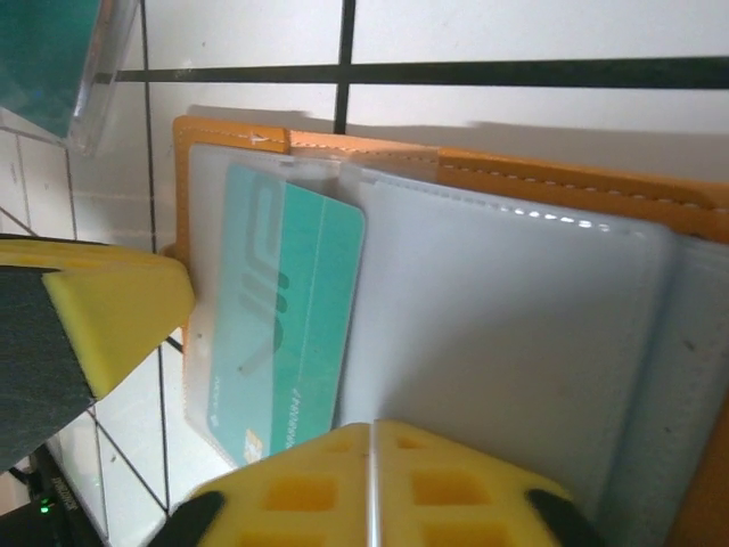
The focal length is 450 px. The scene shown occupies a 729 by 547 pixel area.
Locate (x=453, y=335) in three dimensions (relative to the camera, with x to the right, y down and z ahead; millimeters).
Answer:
(15, 10, 75)

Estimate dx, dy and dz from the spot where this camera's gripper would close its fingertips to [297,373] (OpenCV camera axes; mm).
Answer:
(-18, -12, 13)

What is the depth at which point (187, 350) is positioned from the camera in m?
0.153

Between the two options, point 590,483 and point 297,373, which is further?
point 297,373

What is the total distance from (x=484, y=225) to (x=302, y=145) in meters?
0.055

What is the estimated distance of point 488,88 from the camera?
77 millimetres

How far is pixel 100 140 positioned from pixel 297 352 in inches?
6.22

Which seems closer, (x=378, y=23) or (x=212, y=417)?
(x=378, y=23)

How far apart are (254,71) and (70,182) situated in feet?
0.573

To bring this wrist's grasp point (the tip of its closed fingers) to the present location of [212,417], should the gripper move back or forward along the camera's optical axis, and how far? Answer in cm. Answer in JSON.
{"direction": "forward", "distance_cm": 5.1}

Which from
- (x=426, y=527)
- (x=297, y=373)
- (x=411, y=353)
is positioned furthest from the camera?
(x=297, y=373)

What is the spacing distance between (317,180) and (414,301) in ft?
0.115

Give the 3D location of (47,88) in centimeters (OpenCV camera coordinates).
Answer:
(-12.1, -7.2, 17.0)

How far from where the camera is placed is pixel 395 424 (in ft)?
0.281

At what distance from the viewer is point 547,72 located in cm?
7.0

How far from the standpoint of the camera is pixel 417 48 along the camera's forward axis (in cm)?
8.4

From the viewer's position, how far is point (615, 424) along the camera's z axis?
0.060 m

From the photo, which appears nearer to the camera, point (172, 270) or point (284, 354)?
point (284, 354)

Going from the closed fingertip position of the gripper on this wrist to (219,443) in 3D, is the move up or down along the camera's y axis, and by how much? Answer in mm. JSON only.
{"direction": "down", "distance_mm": 18}

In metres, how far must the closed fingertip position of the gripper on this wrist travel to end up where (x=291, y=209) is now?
0.054

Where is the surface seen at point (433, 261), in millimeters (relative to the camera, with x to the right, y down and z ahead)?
(12, -3, 76)

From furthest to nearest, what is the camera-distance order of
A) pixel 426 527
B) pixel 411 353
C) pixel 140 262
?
pixel 140 262, pixel 411 353, pixel 426 527

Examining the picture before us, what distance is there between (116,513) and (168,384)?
16.0cm

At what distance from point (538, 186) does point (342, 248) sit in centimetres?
3.9

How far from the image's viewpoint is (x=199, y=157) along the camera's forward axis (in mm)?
131

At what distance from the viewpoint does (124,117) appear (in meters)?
0.177

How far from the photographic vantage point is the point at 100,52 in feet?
0.541
